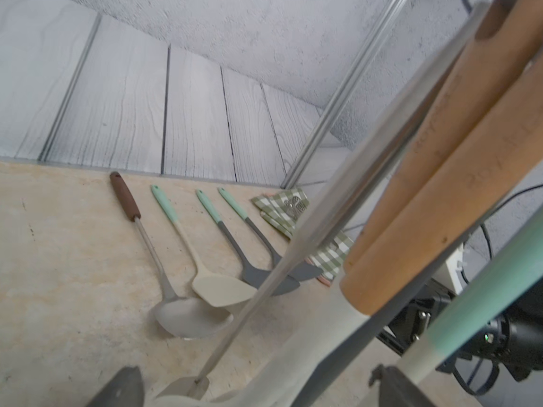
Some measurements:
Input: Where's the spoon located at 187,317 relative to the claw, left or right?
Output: left
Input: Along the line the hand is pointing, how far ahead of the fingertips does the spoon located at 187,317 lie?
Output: about 25 centimeters
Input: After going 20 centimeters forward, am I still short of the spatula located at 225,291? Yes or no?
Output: yes
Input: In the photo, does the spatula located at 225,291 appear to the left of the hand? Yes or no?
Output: yes
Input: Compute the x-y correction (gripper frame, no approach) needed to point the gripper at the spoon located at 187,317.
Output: left by 9 centimeters, down by 25 centimeters
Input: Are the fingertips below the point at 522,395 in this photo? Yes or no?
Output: no
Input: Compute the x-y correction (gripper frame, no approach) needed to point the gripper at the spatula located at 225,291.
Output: left by 4 centimeters, down by 25 centimeters
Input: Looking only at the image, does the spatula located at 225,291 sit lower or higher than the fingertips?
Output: higher
